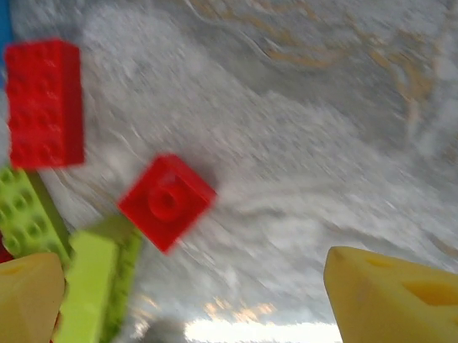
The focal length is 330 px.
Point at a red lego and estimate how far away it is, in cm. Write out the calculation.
Position in the image: (170, 196)
Opposite edges: (141, 177), (191, 224)
Apparent span = √((191 − 141)² + (224 − 177)²) = 69 px
True span ≈ 2.9 cm
Depth = focal length × true span / apparent span = 330 × 2.9 / 69 = 13.9 cm
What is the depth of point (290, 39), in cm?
15.0
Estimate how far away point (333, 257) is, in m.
0.089
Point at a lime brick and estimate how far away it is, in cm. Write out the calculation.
Position in the image: (29, 220)
Opposite edges: (1, 231), (54, 206)
Apparent span = √((54 − 1)² + (231 − 206)²) = 59 px
True span ≈ 3.3 cm
Depth = focal length × true span / apparent span = 330 × 3.3 / 59 = 18.5 cm
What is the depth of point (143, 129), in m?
0.168
